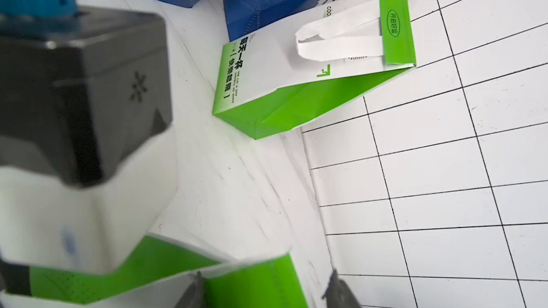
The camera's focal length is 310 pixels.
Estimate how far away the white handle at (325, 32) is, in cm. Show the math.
Real span: about 9.7 cm
Edges: (295, 35), (379, 27)
Span in pixels = sqrt((379 - 295)^2 + (35 - 27)^2) = 84 px
Depth = focal length * real span / span in pixels = 310 * 9.7 / 84 = 35.8 cm
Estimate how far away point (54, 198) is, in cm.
5.9
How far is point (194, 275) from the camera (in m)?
0.10
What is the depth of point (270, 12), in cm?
48.0
